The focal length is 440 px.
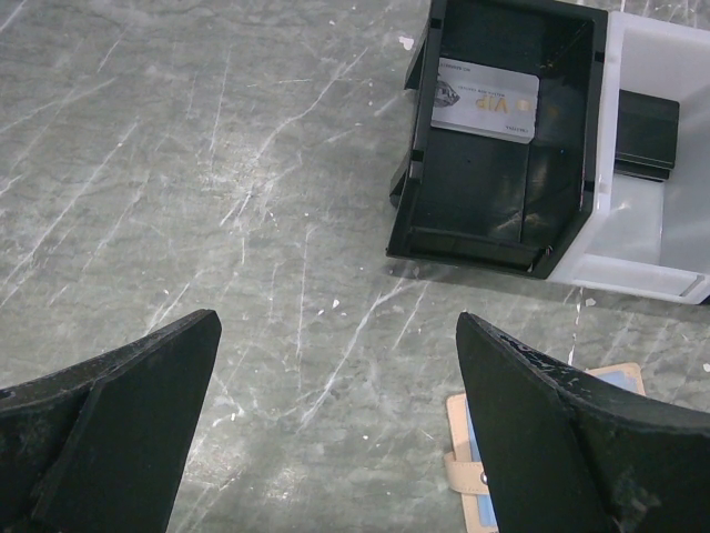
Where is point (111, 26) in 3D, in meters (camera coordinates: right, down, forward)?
(-0.191, -0.192, 0.339)

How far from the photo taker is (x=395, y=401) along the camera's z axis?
0.33 metres

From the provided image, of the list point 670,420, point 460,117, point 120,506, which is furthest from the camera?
point 460,117

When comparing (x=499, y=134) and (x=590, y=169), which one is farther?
(x=499, y=134)

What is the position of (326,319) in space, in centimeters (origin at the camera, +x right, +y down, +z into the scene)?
(-2.1, 3.8, 33.0)

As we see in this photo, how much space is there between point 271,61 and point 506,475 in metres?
0.34

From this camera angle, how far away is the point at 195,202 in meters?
0.33

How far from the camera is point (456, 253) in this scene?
310 mm

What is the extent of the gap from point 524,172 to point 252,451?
30.1 centimetres

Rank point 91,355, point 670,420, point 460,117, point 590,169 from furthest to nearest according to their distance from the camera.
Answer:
1. point 460,117
2. point 91,355
3. point 590,169
4. point 670,420

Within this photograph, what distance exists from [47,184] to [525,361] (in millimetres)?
359

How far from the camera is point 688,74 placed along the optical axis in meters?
0.32

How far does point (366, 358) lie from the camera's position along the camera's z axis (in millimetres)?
330

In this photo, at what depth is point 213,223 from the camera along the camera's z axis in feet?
1.08

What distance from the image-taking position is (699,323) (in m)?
0.35

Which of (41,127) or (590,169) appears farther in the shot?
(41,127)

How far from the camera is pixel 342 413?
12.78 inches

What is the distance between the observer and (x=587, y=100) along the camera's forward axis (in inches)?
11.07

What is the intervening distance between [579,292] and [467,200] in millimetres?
118

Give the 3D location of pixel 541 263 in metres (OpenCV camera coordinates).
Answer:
(0.132, -0.004, 0.305)

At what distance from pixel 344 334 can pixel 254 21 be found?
0.26m

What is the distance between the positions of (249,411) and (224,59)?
0.27 meters

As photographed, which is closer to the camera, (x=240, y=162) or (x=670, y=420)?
(x=670, y=420)
